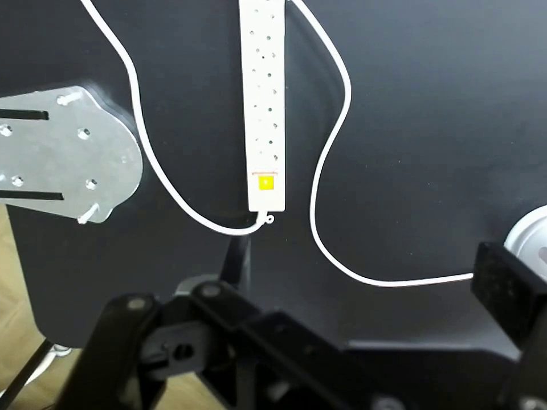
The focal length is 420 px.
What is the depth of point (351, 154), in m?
0.57
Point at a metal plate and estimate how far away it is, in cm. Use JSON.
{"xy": [53, 163], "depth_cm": 55.8}
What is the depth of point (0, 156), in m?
0.56
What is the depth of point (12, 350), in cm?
163.8
